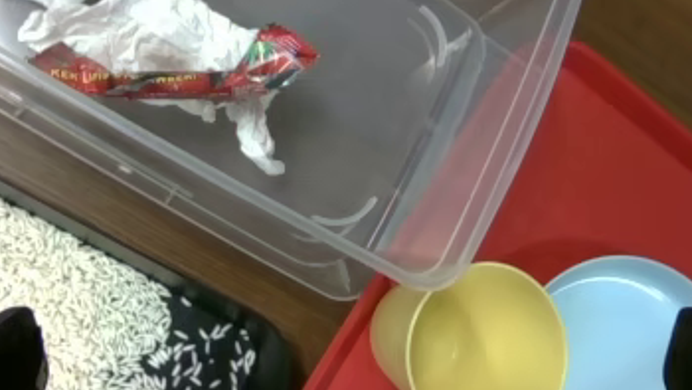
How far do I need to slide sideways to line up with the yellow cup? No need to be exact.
57 millimetres right, roughly.
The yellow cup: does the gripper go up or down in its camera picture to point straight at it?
Nudge it down.
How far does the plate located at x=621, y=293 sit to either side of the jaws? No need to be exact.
For the plate: 162 millimetres right.
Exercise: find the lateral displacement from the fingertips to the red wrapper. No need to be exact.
Maybe 39 millimetres left.
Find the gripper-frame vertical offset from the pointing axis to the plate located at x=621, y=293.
Move the gripper 201 millimetres down.
